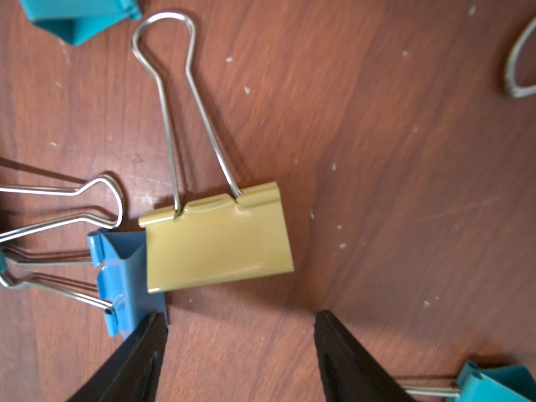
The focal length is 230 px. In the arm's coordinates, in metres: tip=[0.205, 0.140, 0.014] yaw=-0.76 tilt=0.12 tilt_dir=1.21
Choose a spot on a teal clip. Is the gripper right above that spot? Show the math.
Teal clip: at (72, 27)
Where the gripper would land: (244, 309)
Offset right in the picture ≈ -0.052 m
Offset up in the picture ≈ 0.101 m
Picture right, in the arm's axes = (cos(yaw), sin(yaw)) = (cos(-0.76), sin(-0.76)) = (0.725, -0.689)
Picture up, in the arm's axes = (-sin(yaw), cos(yaw)) = (0.689, 0.725)
Move = offset right × picture right + offset up × picture up = -0.052 × (0.725, -0.689) + 0.101 × (0.689, 0.725) = (0.032, 0.109) m
New position = tip + move = (0.205, 0.140) + (0.032, 0.109) = (0.237, 0.249) m
Length of the move = √(0.032² + 0.109²) = 0.114 m
Lined up (within 0.02 m)? 0.114 ≥ 0.02, so no
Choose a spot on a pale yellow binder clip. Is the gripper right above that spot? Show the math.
Pale yellow binder clip: at (215, 240)
Where the gripper would land: (244, 309)
Offset right in the picture ≈ -0.010 m
Offset up in the picture ≈ 0.041 m
Picture right, in the arm's axes = (cos(yaw), sin(yaw)) = (cos(-0.76), sin(-0.76)) = (0.725, -0.689)
Picture up, in the arm's axes = (-sin(yaw), cos(yaw)) = (0.689, 0.725)
Move = offset right × picture right + offset up × picture up = -0.010 × (0.725, -0.689) + 0.041 × (0.689, 0.725) = (0.021, 0.037) m
New position = tip + move = (0.205, 0.140) + (0.021, 0.037) = (0.226, 0.177) m
Length of the move = √(0.021² + 0.037²) = 0.043 m
Lined up (within 0.02 m)? 0.043 ≥ 0.02, so no
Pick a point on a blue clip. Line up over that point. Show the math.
Blue clip: at (119, 249)
Where the gripper would land: (244, 309)
Offset right in the picture ≈ -0.046 m
Offset up in the picture ≈ 0.035 m
Picture right, in the arm's axes = (cos(yaw), sin(yaw)) = (cos(-0.76), sin(-0.76)) = (0.725, -0.689)
Picture up, in the arm's axes = (-sin(yaw), cos(yaw)) = (0.689, 0.725)
Move = offset right × picture right + offset up × picture up = -0.046 × (0.725, -0.689) + 0.035 × (0.689, 0.725) = (-0.009, 0.057) m
New position = tip + move = (0.205, 0.140) + (-0.009, 0.057) = (0.196, 0.197) m
Length of the move = √((-0.009)² + 0.057²) = 0.058 m
Lined up to begin with (within 0.02 m)? 0.058 ≥ 0.02, so no
